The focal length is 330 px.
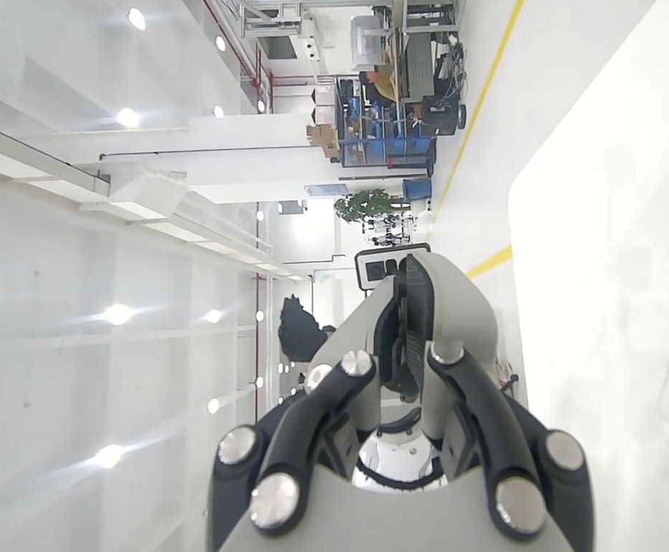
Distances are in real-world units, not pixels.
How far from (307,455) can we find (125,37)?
6883 millimetres

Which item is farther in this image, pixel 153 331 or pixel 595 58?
pixel 153 331

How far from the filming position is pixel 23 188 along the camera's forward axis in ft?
15.500

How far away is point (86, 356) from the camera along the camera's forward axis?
478.1 centimetres

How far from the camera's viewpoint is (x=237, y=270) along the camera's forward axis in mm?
7589

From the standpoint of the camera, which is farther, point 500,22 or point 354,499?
point 500,22

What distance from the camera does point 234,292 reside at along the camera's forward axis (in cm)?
730.4

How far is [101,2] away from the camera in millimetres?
4976

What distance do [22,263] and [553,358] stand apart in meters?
5.604

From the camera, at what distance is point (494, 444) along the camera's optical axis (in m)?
0.061

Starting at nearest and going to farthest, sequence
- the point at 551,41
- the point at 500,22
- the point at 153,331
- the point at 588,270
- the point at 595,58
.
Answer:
the point at 588,270
the point at 595,58
the point at 551,41
the point at 500,22
the point at 153,331

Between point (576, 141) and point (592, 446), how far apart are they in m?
0.365

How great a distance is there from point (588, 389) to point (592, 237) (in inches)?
6.98

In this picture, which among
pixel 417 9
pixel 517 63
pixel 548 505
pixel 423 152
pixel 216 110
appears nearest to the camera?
pixel 548 505

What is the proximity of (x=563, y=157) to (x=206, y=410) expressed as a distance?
660.3 centimetres

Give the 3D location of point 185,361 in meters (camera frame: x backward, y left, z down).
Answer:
(-5.894, 2.324, 1.409)

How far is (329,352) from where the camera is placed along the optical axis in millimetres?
100

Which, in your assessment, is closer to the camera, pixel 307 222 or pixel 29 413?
pixel 29 413

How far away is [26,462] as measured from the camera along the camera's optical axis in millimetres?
4079

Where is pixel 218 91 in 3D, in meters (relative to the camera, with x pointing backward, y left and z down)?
(-6.785, 2.124, -3.569)

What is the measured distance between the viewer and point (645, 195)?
23.5 cm

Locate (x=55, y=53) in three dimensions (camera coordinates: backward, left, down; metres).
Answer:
(-4.489, 3.134, -2.593)

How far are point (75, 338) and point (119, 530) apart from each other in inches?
94.85
